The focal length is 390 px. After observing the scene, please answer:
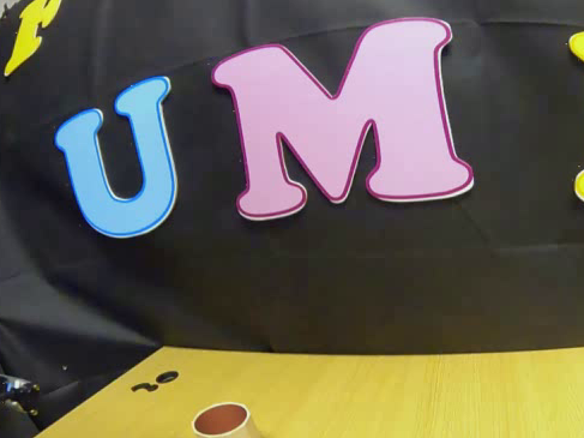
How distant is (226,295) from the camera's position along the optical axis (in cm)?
73.4

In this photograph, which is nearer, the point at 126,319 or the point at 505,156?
the point at 505,156

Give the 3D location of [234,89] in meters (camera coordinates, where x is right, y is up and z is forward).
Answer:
(-0.097, 0.233, 0.578)

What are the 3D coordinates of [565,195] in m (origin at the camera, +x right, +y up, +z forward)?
(0.383, 0.058, 0.454)

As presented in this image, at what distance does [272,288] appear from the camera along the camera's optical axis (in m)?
0.685

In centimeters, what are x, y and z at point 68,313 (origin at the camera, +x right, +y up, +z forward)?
(-60.1, -24.0, 86.8)

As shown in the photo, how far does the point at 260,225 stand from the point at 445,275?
0.311m

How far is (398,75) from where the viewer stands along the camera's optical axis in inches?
19.65

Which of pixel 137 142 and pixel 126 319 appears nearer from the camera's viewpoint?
pixel 137 142

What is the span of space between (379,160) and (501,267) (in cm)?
26.2

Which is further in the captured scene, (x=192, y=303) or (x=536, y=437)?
(x=192, y=303)

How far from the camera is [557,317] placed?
50.6 centimetres

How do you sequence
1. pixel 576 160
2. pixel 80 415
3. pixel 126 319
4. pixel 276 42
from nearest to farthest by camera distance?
pixel 576 160 → pixel 276 42 → pixel 80 415 → pixel 126 319

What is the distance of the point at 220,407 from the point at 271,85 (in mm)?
516

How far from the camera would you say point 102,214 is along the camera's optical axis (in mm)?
733

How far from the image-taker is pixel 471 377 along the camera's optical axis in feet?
1.717

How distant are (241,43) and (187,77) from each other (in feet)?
0.361

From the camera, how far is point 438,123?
49.9 centimetres

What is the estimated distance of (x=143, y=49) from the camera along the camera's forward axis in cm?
61.6

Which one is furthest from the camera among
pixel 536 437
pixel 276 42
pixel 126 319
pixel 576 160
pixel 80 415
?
pixel 126 319

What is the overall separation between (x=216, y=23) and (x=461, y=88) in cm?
40.3

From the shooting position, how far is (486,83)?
0.462 meters

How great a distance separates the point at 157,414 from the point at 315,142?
1.935 feet
